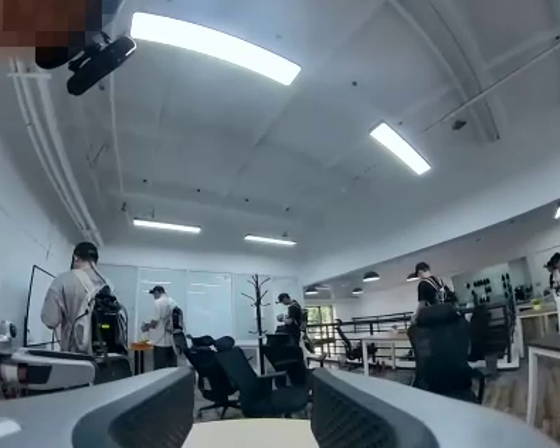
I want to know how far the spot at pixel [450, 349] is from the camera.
1.29 m
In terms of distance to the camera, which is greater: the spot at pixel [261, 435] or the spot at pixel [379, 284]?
the spot at pixel [379, 284]
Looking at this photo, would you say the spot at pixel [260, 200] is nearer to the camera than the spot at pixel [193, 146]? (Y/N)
N
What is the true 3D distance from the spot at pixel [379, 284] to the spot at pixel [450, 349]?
4.42 m
